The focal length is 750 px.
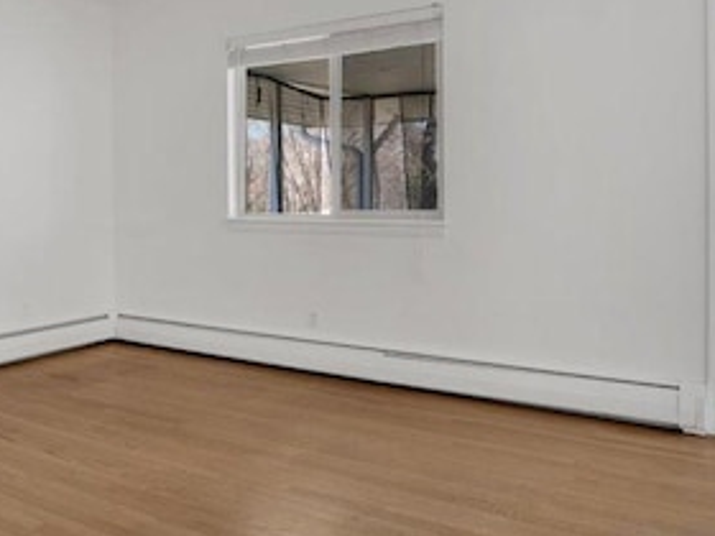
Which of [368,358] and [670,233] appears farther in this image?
[368,358]

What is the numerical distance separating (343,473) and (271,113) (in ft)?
8.99

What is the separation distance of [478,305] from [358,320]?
0.78 metres

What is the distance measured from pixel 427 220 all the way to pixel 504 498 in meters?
1.86

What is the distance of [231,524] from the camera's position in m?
2.64

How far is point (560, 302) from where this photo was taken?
13.0ft

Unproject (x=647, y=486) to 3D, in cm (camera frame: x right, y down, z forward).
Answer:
(110, 82, 305)

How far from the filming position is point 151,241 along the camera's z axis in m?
5.44

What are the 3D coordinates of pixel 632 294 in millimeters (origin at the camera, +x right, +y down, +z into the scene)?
(1319, 115, 3782)

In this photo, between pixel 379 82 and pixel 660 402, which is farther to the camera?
pixel 379 82

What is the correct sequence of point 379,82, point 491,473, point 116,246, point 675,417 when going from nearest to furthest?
point 491,473 < point 675,417 < point 379,82 < point 116,246

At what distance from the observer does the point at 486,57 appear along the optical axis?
13.3 ft

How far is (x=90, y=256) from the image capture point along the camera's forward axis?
5457 mm

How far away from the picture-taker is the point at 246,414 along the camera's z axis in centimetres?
392

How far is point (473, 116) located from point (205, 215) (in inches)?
80.3

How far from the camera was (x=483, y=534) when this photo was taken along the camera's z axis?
2.60m

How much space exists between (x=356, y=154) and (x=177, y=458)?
222 cm

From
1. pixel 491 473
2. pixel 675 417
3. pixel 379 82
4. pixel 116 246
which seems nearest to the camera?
pixel 491 473

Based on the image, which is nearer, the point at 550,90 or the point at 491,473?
the point at 491,473

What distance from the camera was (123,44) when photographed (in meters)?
5.44

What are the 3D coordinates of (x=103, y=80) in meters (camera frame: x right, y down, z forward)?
(-1.91, -1.41, 5.44)

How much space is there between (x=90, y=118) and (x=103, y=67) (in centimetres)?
41

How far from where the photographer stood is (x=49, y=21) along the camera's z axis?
501 cm
